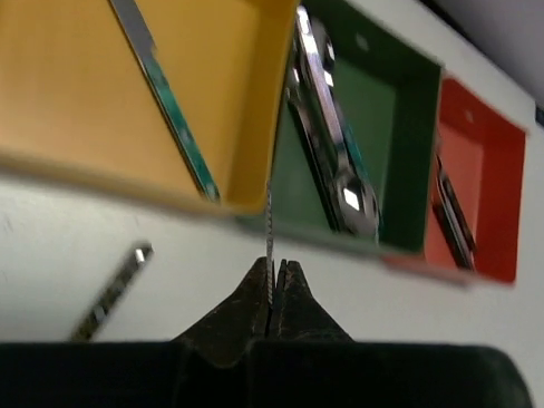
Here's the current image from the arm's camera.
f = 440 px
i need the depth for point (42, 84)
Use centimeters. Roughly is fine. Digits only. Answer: 29
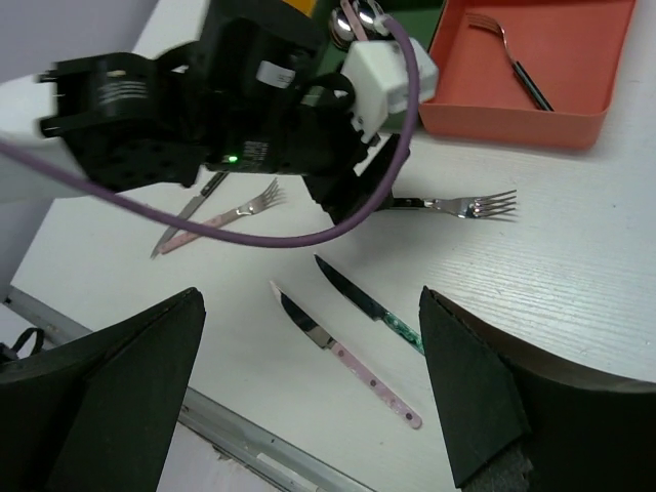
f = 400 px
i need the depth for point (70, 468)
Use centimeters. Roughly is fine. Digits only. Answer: 7
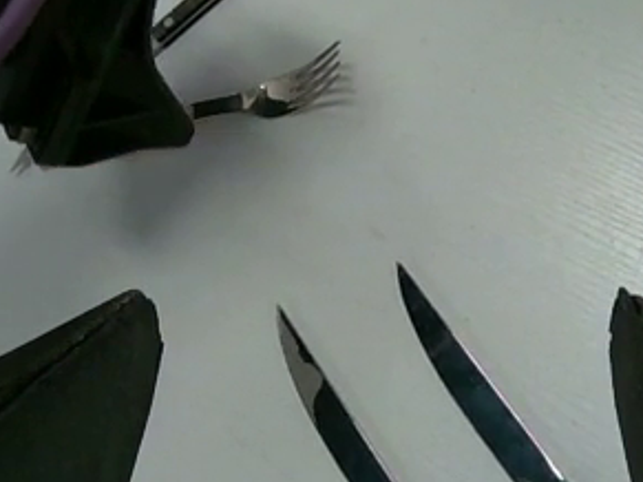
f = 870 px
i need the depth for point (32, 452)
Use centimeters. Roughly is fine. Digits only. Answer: 10
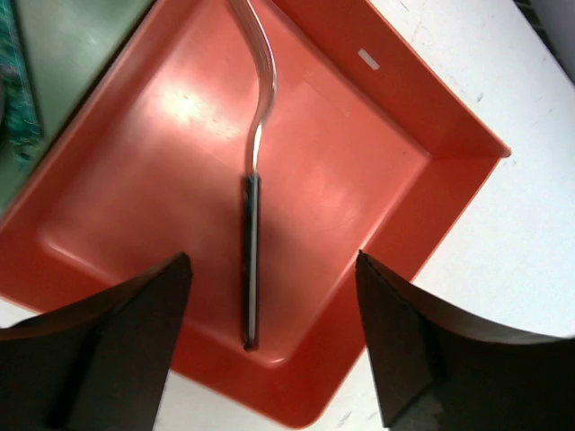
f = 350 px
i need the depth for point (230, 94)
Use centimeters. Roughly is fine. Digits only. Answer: 21
